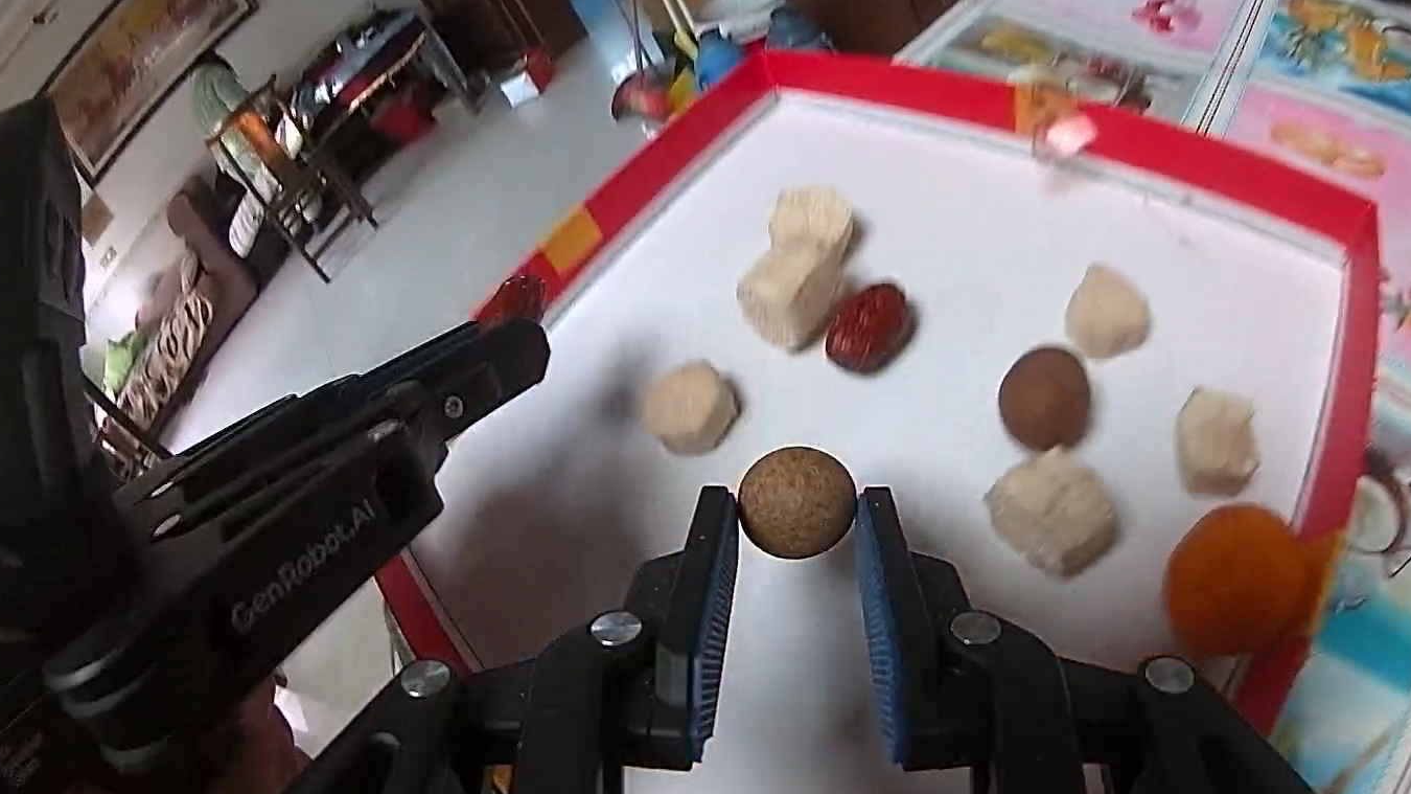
Operator: With x counting up from the image's left edge, would assigning the orange fruit at pixel (1235, 592)'s x to the brown round fruit at pixel (796, 501) by mistake give an x that is too small or too large?
A) too small B) too large
Robot: B) too large
Operator: Suppose you trimmed away the left half of the picture. Would most of the orange fruit at pixel (1235, 592) remain?
A) no B) yes
Robot: B) yes
